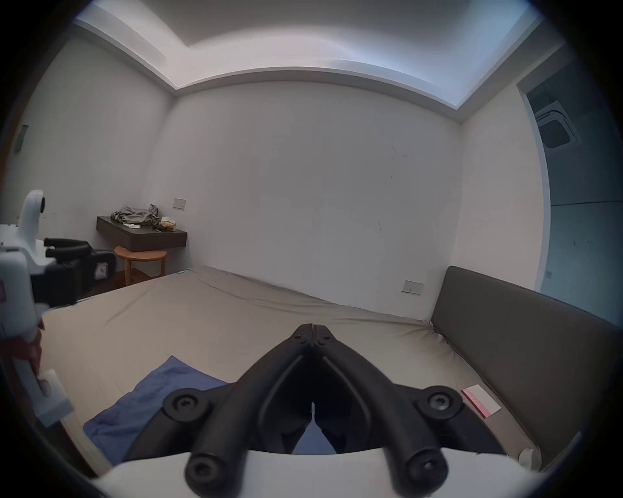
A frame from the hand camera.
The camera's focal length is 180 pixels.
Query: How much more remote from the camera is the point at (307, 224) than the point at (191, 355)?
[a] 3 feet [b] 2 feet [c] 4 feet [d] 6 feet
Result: [a] 3 feet
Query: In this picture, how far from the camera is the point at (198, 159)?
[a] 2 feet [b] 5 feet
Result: [b] 5 feet
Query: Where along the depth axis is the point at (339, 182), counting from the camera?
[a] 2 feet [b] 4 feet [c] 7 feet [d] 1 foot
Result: [b] 4 feet
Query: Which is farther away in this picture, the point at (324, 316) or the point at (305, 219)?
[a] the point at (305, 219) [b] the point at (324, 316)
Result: [a] the point at (305, 219)
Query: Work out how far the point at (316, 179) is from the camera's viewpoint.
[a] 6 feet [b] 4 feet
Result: [b] 4 feet
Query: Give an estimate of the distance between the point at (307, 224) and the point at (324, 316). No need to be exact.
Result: 2 feet
